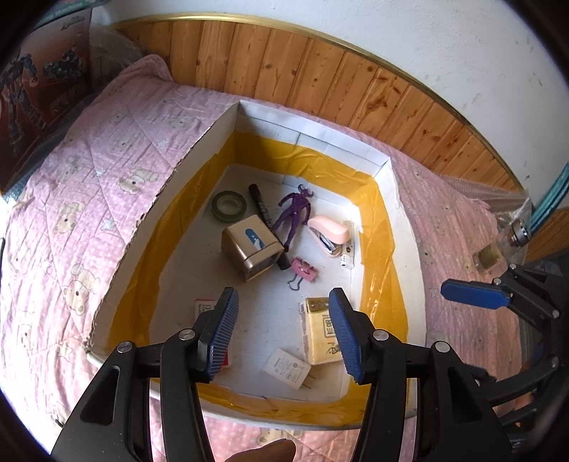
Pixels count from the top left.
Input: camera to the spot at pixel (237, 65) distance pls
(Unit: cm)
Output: Approx. 43.1 cm.
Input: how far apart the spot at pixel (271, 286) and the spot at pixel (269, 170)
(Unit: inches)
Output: Approx. 7.0 in.
